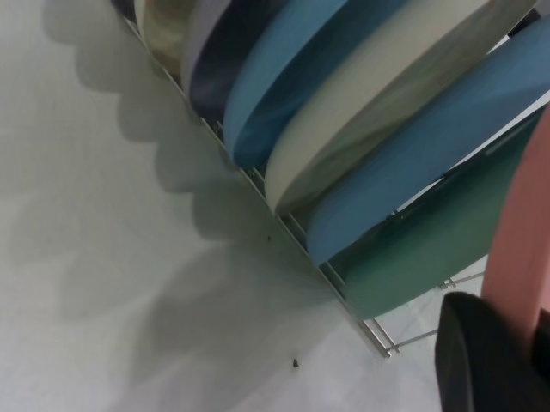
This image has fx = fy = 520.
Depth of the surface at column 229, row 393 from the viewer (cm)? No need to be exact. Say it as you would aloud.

thirty-two centimetres

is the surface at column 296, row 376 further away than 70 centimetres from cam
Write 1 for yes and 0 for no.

0

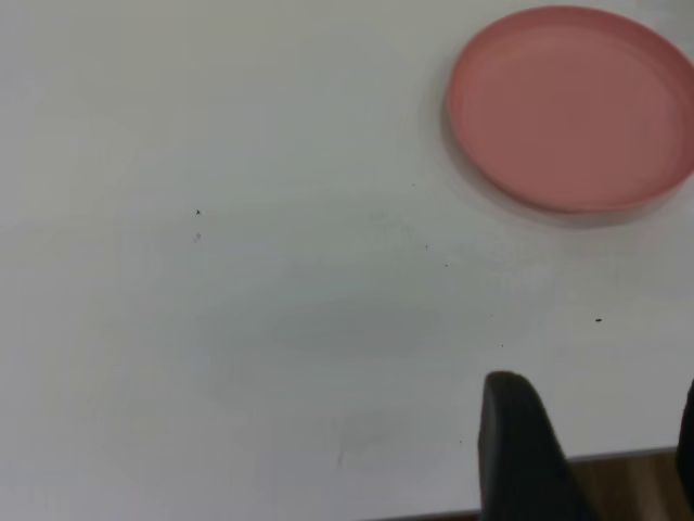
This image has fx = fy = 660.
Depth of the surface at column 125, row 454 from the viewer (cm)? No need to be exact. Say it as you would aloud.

forty centimetres

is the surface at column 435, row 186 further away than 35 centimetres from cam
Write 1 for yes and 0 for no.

1

